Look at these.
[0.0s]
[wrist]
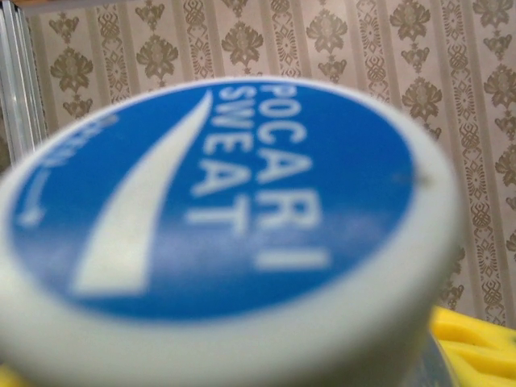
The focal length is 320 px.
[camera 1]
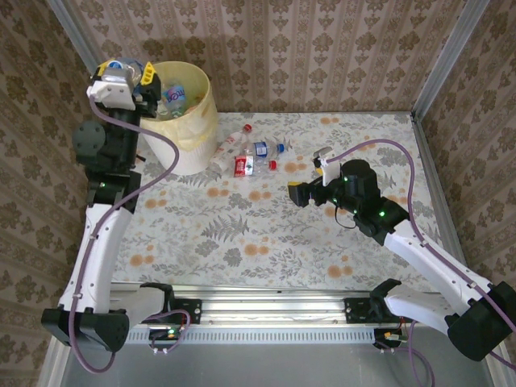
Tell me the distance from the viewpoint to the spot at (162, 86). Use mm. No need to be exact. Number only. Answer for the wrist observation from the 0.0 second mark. 517
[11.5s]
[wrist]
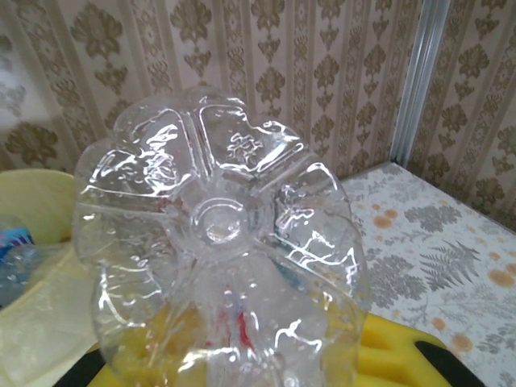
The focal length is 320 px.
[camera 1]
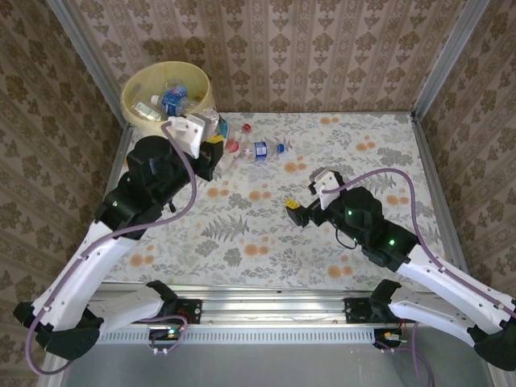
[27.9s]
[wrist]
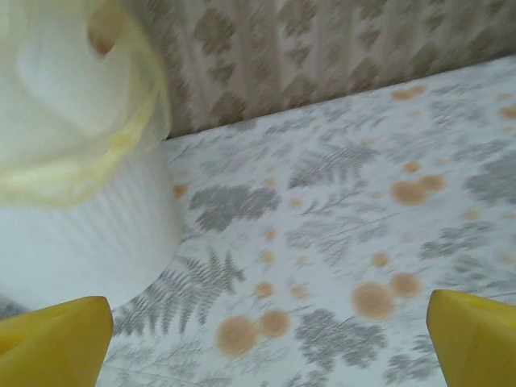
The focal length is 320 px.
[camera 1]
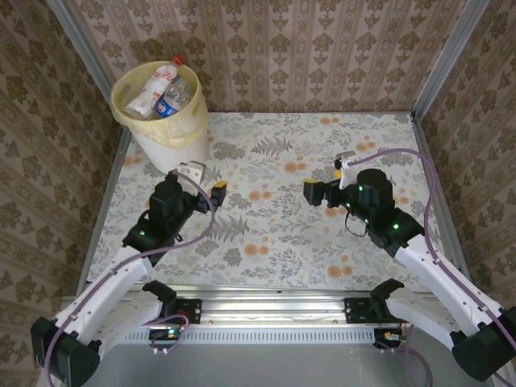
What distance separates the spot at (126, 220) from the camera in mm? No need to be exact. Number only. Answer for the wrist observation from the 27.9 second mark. 267
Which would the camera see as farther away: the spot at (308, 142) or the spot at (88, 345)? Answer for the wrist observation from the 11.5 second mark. spot at (308, 142)
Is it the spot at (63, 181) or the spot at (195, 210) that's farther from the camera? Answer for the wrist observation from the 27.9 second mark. spot at (195, 210)
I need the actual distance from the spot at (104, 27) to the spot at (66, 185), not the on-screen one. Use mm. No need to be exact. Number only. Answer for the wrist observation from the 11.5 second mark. 236
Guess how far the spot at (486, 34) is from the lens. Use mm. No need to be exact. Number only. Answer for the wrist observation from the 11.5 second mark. 651
